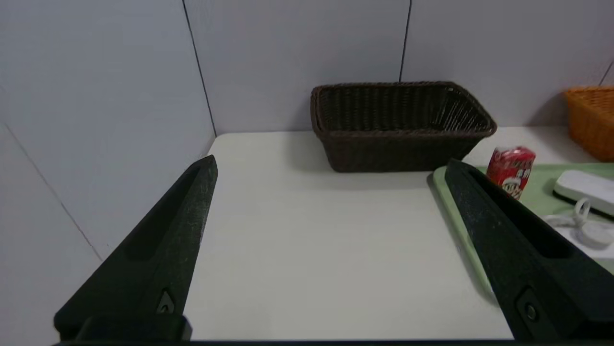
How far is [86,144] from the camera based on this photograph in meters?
0.323

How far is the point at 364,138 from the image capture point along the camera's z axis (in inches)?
18.71

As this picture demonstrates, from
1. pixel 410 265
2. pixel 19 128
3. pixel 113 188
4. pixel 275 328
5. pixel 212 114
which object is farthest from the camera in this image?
pixel 212 114

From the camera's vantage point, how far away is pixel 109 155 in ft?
1.183

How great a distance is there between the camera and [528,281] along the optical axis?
76 millimetres

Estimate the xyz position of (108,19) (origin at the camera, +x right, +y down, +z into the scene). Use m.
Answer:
(-0.230, -0.180, 0.355)

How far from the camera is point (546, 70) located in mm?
603

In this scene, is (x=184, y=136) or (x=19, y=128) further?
(x=184, y=136)

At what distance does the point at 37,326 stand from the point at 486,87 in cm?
76.7

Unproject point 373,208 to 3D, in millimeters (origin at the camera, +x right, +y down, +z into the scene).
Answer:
(106, 53, 490)

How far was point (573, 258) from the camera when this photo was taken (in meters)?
0.073

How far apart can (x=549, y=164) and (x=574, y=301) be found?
0.605 metres

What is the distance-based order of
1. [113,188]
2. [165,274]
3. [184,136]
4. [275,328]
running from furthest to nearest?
[184,136]
[113,188]
[275,328]
[165,274]

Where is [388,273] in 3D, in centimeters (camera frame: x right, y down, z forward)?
(10.4, 12.6, 39.5)

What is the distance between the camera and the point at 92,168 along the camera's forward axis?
0.333 metres

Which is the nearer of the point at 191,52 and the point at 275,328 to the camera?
the point at 275,328

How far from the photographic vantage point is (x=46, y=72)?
0.277 meters

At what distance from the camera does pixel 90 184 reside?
33.0 cm

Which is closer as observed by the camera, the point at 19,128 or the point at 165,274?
the point at 165,274

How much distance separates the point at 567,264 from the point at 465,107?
0.565 metres

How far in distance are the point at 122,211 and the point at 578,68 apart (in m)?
0.833

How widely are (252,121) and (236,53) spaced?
0.493 feet

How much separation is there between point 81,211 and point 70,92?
12.0cm
